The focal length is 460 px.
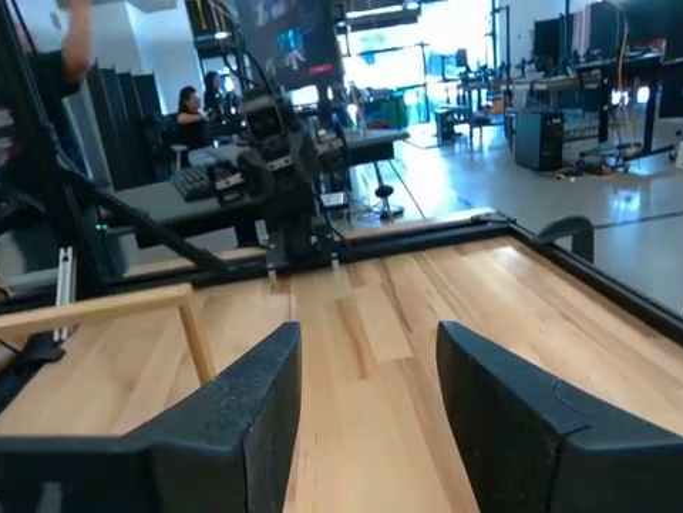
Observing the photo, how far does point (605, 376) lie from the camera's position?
43.2 centimetres

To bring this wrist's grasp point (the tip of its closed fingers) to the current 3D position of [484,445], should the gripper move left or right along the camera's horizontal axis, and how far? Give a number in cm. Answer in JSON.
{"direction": "right", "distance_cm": 1.8}

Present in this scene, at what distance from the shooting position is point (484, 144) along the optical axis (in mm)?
5194

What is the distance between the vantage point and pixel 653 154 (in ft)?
13.592

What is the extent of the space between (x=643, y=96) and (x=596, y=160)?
32.75 inches

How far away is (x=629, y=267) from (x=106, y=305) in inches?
107.39

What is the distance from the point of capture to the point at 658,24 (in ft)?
13.601

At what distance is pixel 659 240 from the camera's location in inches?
107.31

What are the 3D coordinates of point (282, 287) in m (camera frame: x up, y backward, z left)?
(-0.049, -0.727, 0.094)

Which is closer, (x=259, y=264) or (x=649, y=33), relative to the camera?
(x=259, y=264)

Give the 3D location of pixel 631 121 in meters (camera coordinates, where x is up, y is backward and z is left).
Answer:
(1.273, -4.399, -2.742)

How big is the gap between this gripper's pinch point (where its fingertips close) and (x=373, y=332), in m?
0.458

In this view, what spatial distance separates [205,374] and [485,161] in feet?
15.781

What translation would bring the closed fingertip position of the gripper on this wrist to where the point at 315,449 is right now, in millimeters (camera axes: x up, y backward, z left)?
(-146, -282, 30)

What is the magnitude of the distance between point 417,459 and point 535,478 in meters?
0.330

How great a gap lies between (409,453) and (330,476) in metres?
0.066

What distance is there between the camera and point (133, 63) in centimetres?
450.1

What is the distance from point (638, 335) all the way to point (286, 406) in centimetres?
51.7

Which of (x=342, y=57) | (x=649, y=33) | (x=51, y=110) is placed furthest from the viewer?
(x=649, y=33)

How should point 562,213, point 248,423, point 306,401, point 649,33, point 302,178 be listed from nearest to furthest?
point 248,423 → point 306,401 → point 302,178 → point 562,213 → point 649,33

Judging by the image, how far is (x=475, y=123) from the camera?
496.5cm

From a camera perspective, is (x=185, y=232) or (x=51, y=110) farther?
(x=185, y=232)

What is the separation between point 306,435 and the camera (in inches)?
16.15

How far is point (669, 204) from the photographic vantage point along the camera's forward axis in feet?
10.695

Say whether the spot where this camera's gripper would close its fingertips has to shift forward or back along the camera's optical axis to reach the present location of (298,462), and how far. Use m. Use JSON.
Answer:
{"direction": "forward", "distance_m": 0.271}

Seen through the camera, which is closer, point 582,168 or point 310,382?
point 310,382

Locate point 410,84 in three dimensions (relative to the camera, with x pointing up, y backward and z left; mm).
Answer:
(1825, -4922, -732)
